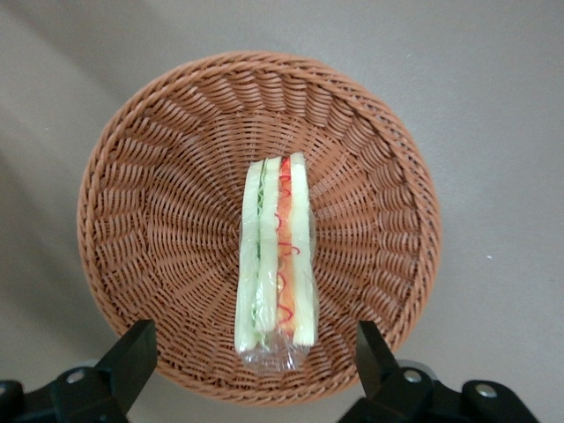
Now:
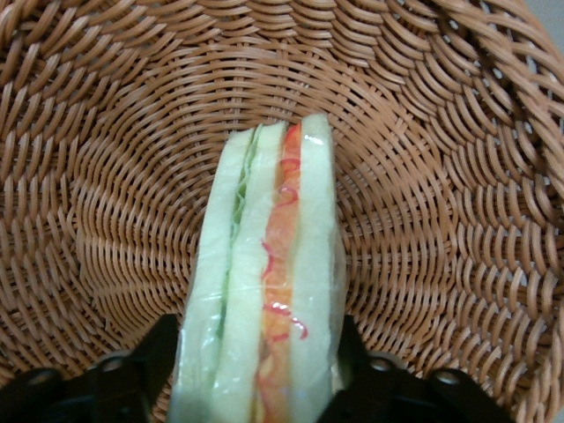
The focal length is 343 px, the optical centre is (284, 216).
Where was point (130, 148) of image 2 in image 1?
[188, 171]
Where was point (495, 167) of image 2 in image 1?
[389, 180]
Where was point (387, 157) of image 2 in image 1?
[336, 175]
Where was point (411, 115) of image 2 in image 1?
[348, 152]
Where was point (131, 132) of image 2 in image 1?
[189, 162]
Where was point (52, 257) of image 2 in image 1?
[133, 240]
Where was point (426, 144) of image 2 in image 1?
[357, 167]
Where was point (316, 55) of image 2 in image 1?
[296, 120]
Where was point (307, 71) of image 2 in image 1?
[291, 129]
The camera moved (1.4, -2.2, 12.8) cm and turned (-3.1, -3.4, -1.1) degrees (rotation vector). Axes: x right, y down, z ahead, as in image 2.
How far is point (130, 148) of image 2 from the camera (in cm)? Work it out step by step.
In image 1: (188, 171)
Lens distortion: small
Corrected for the turn = (188, 171) rotated by (3.1, 3.4, 1.1) degrees = (210, 151)
Disparity in x = 210 − 130 = 80 px
Pixels from centre = 210 − 284 = -74 px
Depth = (focal length × move right − pixels from centre × move ahead) ÷ disparity = (343 × 1.4 − (-74) × 12.8) ÷ 80 = (480.2 − (-947.2)) ÷ 80 = 1427.4 ÷ 80 = 17.8 cm
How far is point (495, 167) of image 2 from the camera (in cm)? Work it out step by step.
In image 1: (389, 180)
Lens distortion: small
Corrected for the turn = (389, 180) rotated by (3.1, 3.4, 1.1) degrees = (413, 162)
Disparity in x = 413 − 495 = -82 px
Pixels from centre = 413 − 284 = 129 px
Depth = (focal length × move right − pixels from centre × move ahead) ÷ disparity = (343 × 1.4 − 129 × 12.8) ÷ (-82) = (480.2 − 1651.2) ÷ (-82) = -1171 ÷ (-82) = 14.3 cm
